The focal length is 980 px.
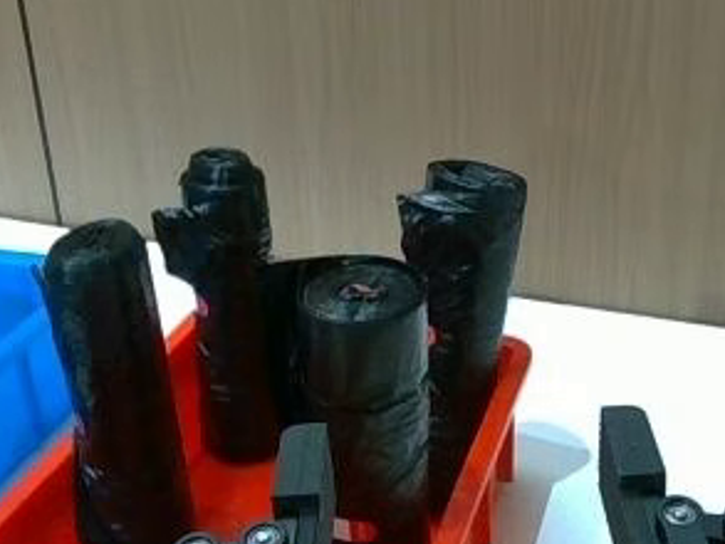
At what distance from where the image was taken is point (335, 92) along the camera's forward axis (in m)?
0.643

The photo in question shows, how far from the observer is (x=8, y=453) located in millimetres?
516

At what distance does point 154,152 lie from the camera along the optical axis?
2.367 ft

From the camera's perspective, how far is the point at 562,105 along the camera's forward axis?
58.6cm

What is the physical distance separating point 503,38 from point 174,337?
26.2cm

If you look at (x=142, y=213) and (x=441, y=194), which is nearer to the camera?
(x=441, y=194)

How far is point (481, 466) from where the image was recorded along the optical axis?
405mm

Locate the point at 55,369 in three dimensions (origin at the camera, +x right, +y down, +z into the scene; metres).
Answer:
(-0.162, 0.050, 0.542)

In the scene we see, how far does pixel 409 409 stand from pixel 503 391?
0.353 feet

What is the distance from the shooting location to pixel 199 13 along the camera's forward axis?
65.5 centimetres

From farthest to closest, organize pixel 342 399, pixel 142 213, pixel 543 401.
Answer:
pixel 142 213, pixel 543 401, pixel 342 399

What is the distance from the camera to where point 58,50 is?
71.3cm

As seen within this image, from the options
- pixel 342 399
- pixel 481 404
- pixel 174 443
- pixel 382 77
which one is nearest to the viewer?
pixel 342 399

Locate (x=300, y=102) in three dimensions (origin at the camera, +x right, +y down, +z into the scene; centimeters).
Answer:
(-4.1, -11.5, 65.6)

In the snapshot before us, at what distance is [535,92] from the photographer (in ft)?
1.934

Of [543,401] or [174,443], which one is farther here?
[543,401]

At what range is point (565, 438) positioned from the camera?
1.732 ft

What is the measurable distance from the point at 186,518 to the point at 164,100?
35.1 centimetres

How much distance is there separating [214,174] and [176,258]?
0.141ft

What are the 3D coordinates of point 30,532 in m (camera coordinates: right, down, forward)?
(-0.129, 0.101, 0.407)

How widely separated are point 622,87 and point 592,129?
3.3cm

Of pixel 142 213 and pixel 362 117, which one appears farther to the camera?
pixel 142 213

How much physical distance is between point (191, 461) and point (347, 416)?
7.28 inches
